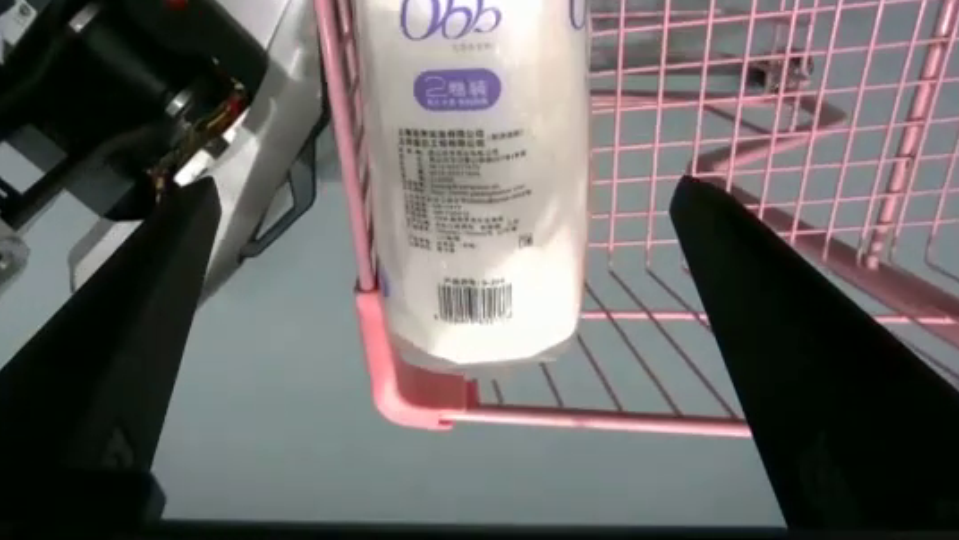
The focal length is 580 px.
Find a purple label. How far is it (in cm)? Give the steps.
Pixel: (458, 90)
Opposite edges: (414, 89), (498, 89)
Apparent size = 498 − 414 = 84 px
Real size ≈ 2.4 cm
Distance = focal length × real size ÷ apparent size = 580 × 2.4 ÷ 84 = 16.6 cm
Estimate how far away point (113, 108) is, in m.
0.744
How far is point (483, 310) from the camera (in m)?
0.196
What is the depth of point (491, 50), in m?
0.156
